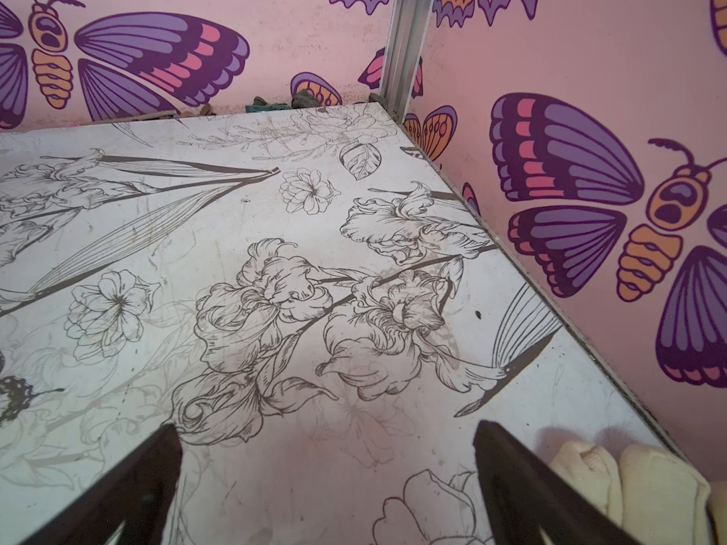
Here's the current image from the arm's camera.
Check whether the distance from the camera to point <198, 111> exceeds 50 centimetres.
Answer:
no
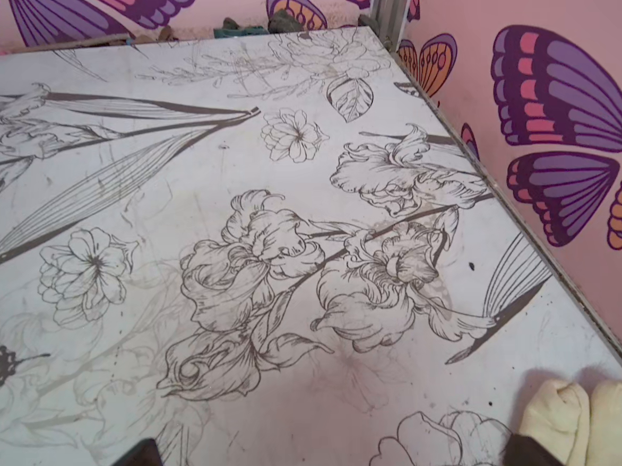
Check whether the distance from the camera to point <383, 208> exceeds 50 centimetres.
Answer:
no
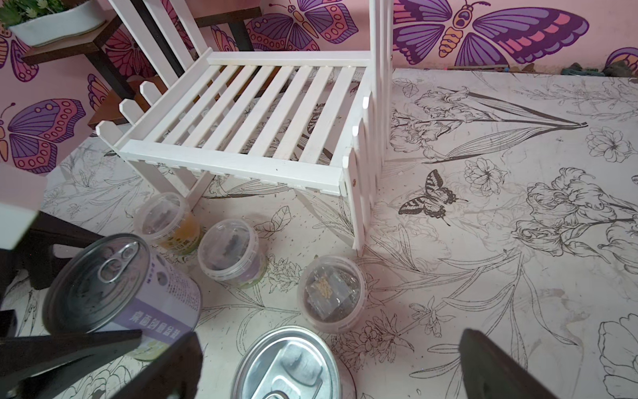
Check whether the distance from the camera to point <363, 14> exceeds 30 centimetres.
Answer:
yes
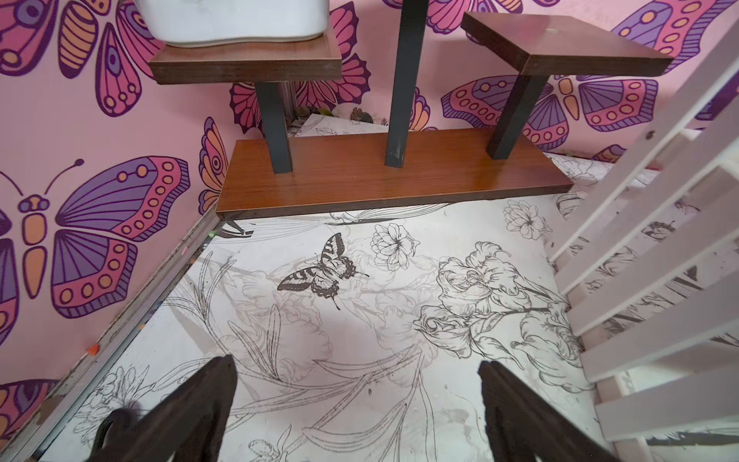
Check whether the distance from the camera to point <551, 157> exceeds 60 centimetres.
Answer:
no
